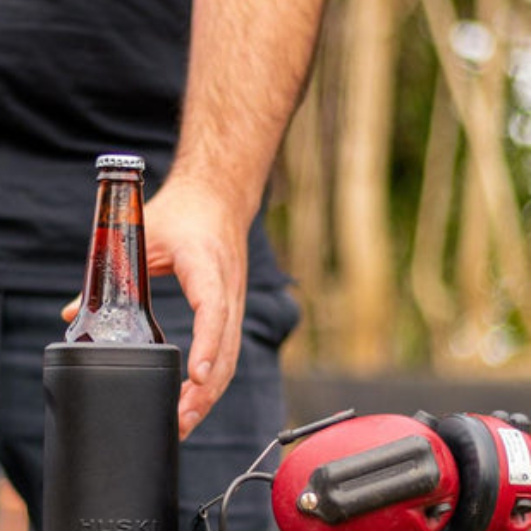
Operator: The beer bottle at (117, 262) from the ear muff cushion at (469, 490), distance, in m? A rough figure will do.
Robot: about 0.3 m
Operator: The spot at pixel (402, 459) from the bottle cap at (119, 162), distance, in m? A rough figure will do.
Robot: about 0.3 m
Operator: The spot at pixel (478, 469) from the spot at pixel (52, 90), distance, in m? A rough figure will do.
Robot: about 0.6 m
